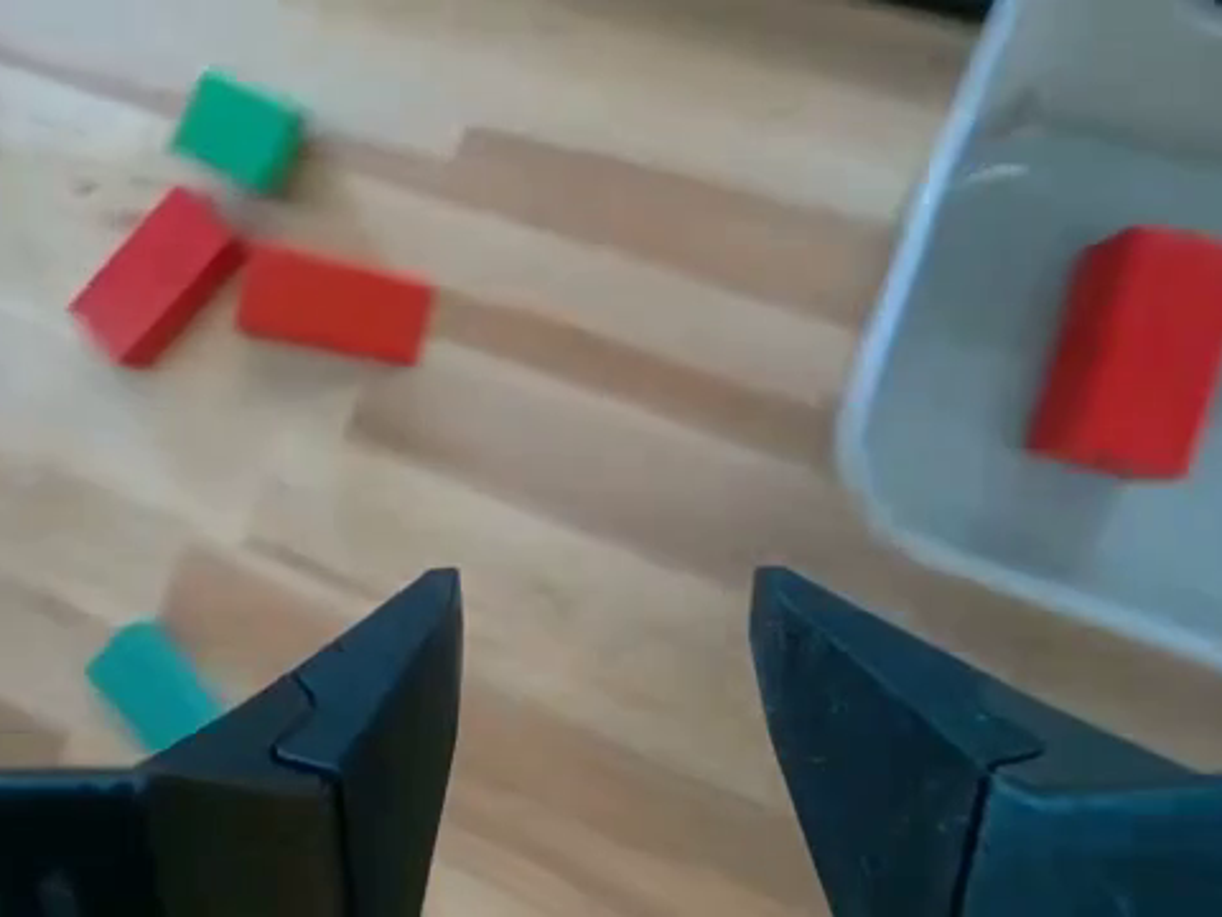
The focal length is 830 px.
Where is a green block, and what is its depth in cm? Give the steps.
Location: (243, 126)
Edges: (186, 109), (294, 158)
Apparent size = sqrt((294 - 186)**2 + (158 - 109)**2) = 119 px
Actual size ~ 4.1 cm
Depth = focal length * actual size / apparent size = 830 * 4.1 / 119 = 28.6 cm
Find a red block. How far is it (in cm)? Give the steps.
Location: (1159, 281)
Edges: (1106, 473), (1174, 230)
Apparent size = sqrt((1174 - 1106)**2 + (473 - 230)**2) = 252 px
Actual size ~ 6.5 cm
Depth = focal length * actual size / apparent size = 830 * 6.5 / 252 = 21.4 cm
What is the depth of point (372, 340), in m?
0.28
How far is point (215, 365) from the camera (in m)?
0.29
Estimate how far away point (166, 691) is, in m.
0.28
